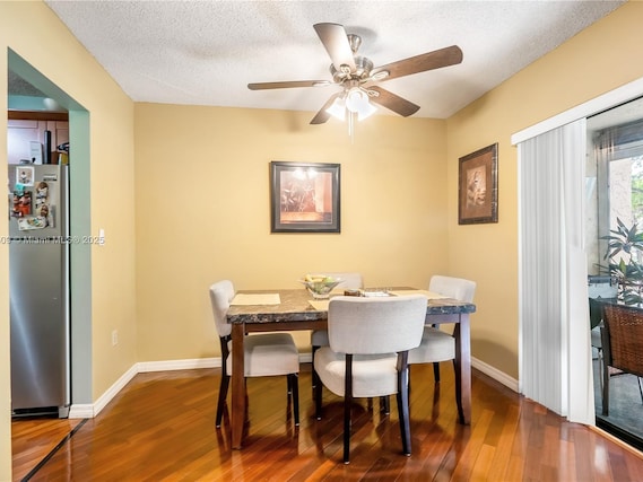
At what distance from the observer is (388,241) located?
3605 millimetres

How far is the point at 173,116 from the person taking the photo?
323 centimetres

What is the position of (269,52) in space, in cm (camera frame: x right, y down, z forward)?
(-36, -130, 236)

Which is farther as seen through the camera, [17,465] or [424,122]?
[424,122]

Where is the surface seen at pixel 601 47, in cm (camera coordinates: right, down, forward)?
(165, -114, 201)

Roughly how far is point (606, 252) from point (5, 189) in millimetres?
3298

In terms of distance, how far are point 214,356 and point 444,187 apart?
294cm

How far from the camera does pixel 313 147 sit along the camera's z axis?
344cm

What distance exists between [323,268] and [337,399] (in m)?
1.28

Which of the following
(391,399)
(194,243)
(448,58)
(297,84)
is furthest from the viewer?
(194,243)

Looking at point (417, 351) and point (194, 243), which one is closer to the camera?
point (417, 351)

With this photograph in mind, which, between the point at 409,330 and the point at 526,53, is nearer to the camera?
the point at 409,330

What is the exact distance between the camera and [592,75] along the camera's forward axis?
207cm

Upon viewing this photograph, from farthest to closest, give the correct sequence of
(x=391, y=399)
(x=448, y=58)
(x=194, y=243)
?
(x=194, y=243), (x=391, y=399), (x=448, y=58)

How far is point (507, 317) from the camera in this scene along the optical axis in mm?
2826

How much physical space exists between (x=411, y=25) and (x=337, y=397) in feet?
8.48

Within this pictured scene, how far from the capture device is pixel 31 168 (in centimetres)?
225

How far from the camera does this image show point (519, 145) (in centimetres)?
267

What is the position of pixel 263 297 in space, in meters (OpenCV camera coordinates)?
(-0.40, 0.40, 2.40)

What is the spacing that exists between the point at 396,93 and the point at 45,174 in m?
2.73

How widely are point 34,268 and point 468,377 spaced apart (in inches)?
114

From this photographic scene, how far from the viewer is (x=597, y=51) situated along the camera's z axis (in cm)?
204

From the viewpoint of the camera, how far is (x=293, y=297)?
2416mm
